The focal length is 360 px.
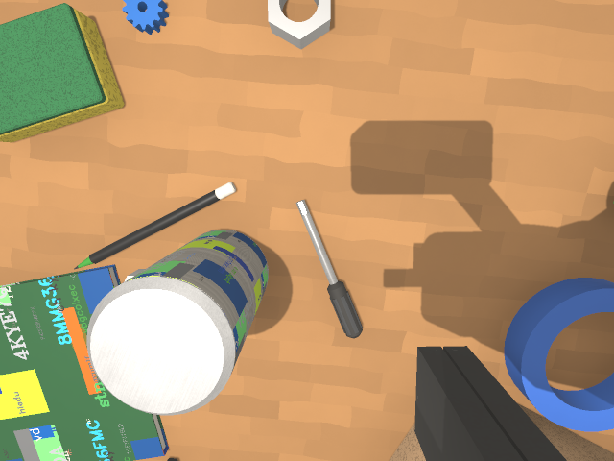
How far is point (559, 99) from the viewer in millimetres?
249

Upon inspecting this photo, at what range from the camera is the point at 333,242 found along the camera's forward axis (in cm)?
27.1

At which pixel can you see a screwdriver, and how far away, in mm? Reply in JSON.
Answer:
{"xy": [334, 285], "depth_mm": 265}

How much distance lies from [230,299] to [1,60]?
8.35 inches

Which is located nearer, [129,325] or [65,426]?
[129,325]

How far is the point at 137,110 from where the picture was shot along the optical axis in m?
0.257

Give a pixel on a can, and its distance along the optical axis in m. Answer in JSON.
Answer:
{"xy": [178, 324], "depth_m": 0.154}

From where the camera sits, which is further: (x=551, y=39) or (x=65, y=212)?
(x=65, y=212)

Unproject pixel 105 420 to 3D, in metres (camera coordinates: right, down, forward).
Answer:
(-0.161, 0.151, 0.291)

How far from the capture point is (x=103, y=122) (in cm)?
25.9

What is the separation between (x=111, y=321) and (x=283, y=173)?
0.149 metres

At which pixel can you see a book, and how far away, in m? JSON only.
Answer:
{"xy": [62, 377], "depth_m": 0.285}

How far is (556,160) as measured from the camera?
256 millimetres

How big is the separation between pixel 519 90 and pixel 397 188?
0.104 meters

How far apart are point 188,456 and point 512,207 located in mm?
326

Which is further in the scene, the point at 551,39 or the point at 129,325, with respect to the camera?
the point at 551,39

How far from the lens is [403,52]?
0.807 feet

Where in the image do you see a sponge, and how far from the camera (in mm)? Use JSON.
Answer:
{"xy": [53, 73], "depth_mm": 226}

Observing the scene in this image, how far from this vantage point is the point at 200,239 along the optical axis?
0.233m

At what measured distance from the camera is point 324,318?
282 millimetres

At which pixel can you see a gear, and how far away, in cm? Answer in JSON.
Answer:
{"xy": [148, 16], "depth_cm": 23.7}

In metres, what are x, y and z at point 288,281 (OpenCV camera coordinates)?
(-0.014, 0.039, 0.277)

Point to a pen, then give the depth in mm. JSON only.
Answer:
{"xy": [159, 225], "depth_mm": 263}
